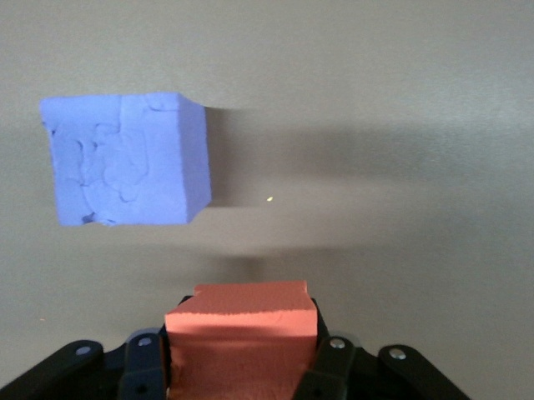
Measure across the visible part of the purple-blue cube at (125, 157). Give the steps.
Actual size ≈ 5.8 cm
Endpoints: (123, 95), (128, 224)
Size in the image = √((128 - 123)² + (224 - 95)²) = 129 px
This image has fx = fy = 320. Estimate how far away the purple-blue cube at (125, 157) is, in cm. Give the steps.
Depth = focal length × actual size / size in the image = 320 × 5.8 / 129 = 14.4 cm
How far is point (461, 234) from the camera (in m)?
0.21
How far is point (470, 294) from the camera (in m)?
0.22
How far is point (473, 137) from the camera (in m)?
0.20
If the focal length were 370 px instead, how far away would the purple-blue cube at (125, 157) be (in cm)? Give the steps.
Depth = focal length × actual size / size in the image = 370 × 5.8 / 129 = 16.6 cm
